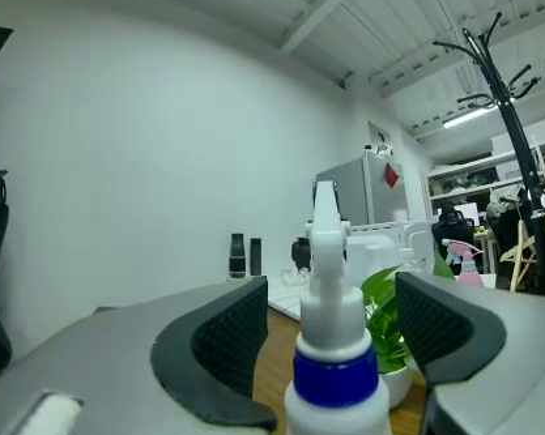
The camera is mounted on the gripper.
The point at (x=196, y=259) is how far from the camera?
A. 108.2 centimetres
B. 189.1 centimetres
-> A
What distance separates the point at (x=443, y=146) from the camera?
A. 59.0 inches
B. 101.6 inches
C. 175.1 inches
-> B
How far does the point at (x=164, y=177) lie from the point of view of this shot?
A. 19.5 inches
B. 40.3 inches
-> B
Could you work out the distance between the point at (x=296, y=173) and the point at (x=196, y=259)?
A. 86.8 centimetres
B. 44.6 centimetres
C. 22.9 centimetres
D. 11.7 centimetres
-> A
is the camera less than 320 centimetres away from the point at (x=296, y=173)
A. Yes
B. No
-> A
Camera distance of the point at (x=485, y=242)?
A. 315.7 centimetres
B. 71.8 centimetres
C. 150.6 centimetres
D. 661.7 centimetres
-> C
